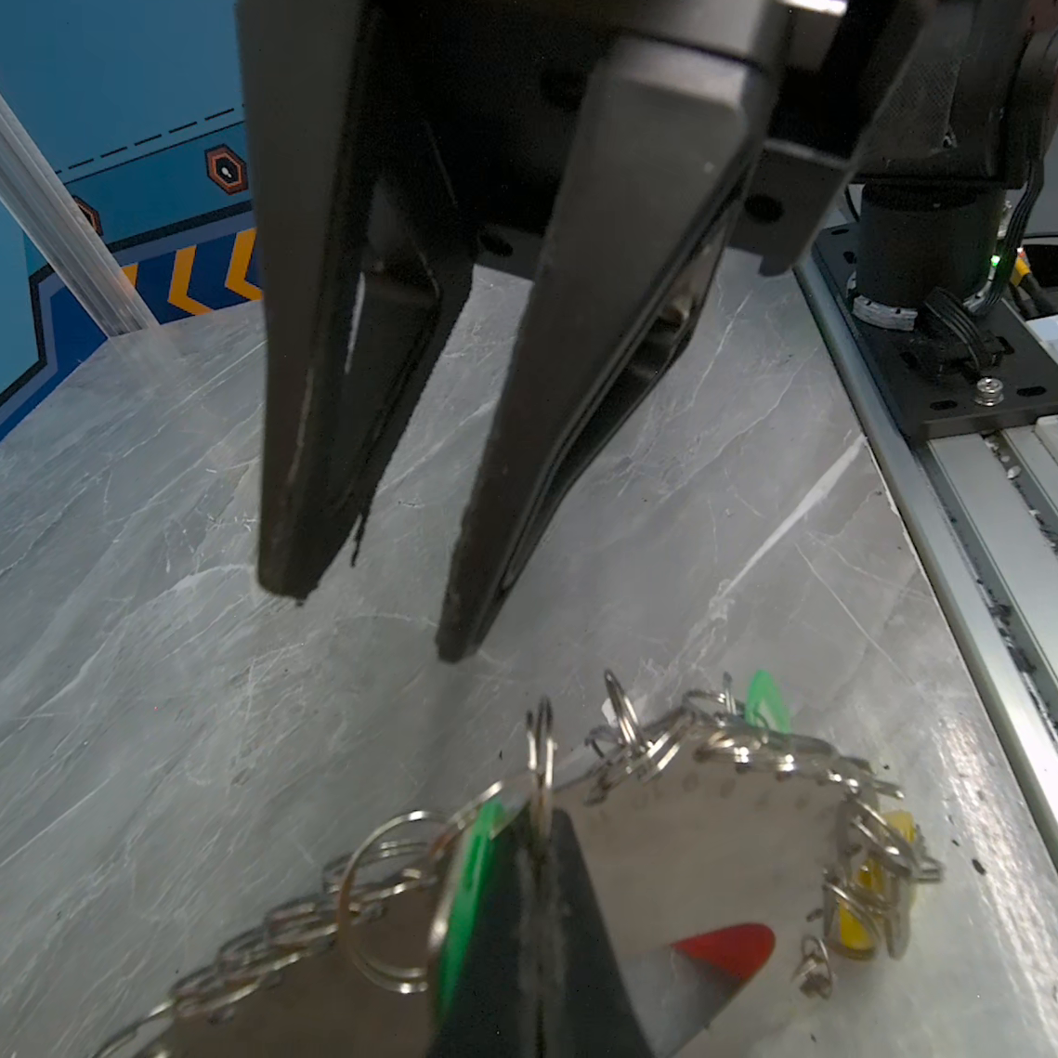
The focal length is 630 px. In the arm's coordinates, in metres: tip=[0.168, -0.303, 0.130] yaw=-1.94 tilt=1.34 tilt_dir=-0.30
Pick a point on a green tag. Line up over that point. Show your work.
Green tag: at (477, 842)
Going straight down, the gripper lands at: (654, 1036)
Gap right in the picture ≈ -0.004 m
Gap up in the picture ≈ -0.003 m
Picture right, in the arm's axes = (cos(yaw), sin(yaw)) = (cos(-1.94), sin(-1.94)) = (-0.361, -0.933)
Picture up, in the arm's axes = (-sin(yaw), cos(yaw)) = (0.933, -0.361)
Move = gap right × picture right + gap up × picture up = -0.004 × (-0.361, -0.933) + (-0.003) × (0.933, -0.361) = (-0.001, 0.005) m
New position = tip + move = (0.168, -0.303) + (-0.001, 0.005) = (0.167, -0.298) m
Distance to move = √((-0.001)² + 0.005²) = 0.005 m
Lined up already (within 0.02 m)? 0.005 < 0.02, so yes
